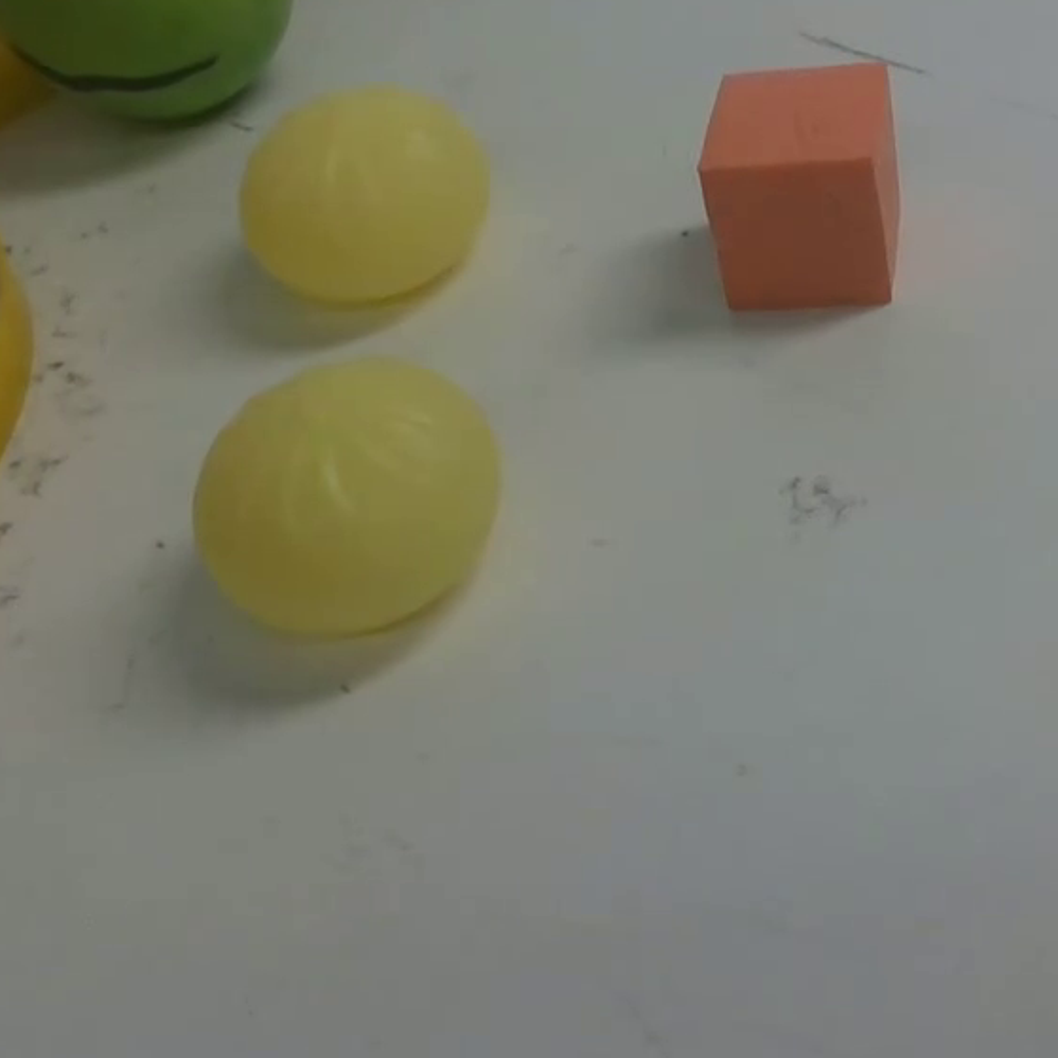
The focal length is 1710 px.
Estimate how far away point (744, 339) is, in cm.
34.8
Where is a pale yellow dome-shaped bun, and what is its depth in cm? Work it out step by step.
Position in the image: (351, 466)
Edges: (209, 567), (489, 427)
Span in pixels = √((489 - 209)² + (567 - 427)²) = 313 px
Actual span ≈ 5.4 cm
Depth = focal length × actual span / span in pixels = 1710 × 5.4 / 313 = 29.5 cm
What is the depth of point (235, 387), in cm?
36.9
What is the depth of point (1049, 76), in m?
0.396
